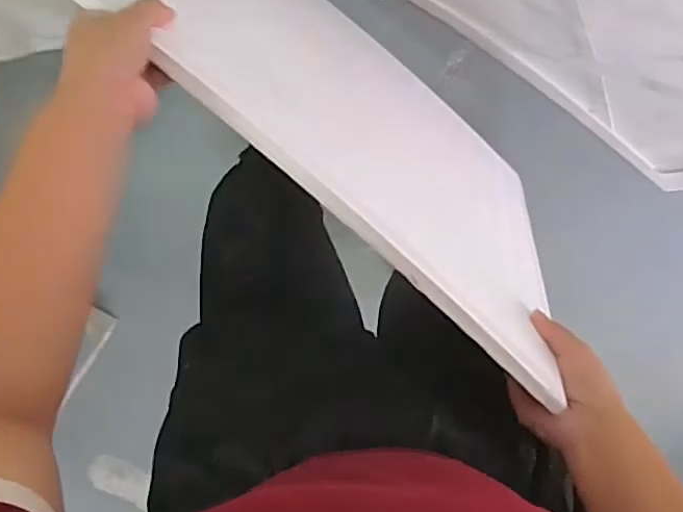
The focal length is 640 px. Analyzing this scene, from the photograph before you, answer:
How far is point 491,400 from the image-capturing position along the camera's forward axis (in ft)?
1.54

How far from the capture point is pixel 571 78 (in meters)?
0.92

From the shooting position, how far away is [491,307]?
0.43 m

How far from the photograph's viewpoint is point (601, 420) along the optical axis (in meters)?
0.41

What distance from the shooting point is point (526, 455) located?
1.455 feet

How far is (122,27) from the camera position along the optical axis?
352 millimetres

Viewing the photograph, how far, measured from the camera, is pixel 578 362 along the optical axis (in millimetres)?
445

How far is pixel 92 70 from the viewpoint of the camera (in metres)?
0.34
